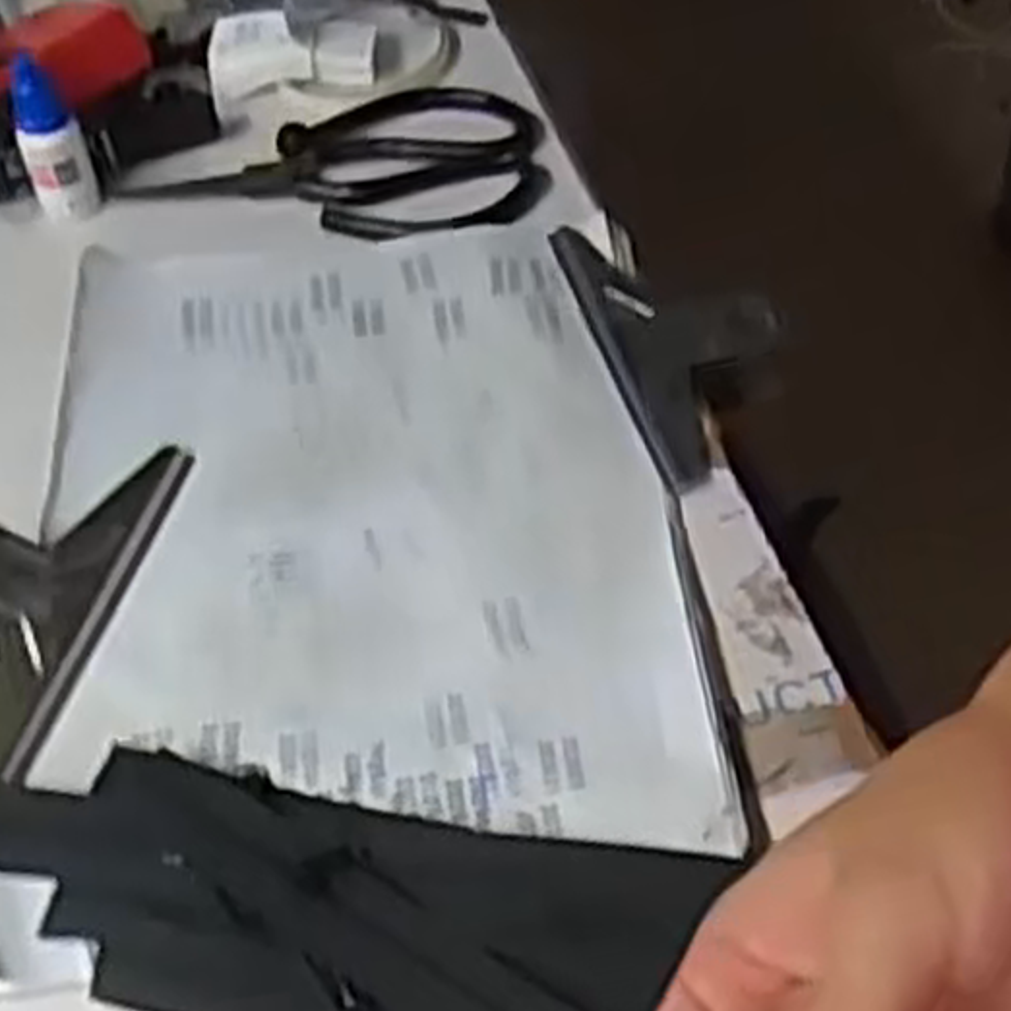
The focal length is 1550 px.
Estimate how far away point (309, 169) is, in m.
0.658
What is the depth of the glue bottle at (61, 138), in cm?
63.8
